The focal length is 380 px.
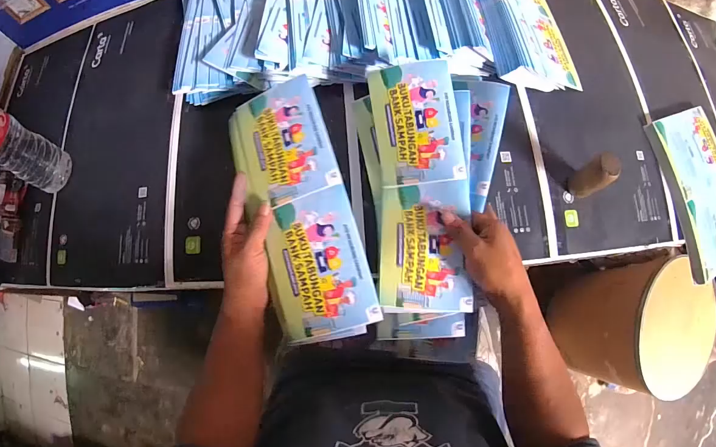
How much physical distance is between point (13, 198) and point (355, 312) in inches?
28.10

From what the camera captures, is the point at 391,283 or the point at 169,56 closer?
the point at 391,283

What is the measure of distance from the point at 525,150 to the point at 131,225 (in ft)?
2.065

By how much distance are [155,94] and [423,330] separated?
1.909ft

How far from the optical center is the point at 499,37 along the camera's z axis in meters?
0.513

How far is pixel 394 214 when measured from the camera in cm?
44.8

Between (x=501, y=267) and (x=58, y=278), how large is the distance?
0.701 meters

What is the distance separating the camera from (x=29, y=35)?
1.924 ft

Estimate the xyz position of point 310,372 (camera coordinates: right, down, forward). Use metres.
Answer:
(-0.063, 0.207, 0.488)

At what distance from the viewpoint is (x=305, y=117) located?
1.412 ft

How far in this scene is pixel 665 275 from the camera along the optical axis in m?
0.688

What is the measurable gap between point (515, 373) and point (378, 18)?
51.0cm

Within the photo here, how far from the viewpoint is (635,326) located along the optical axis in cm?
69.0

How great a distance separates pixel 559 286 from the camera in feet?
3.773

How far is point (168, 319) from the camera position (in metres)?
1.263

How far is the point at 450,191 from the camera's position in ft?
1.407

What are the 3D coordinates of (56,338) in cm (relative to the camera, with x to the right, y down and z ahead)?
(-138.5, 54.1, 125.8)

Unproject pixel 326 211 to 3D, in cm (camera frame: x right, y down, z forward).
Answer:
(-3.4, -1.3, 40.8)

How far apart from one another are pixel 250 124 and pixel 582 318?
1.049 metres
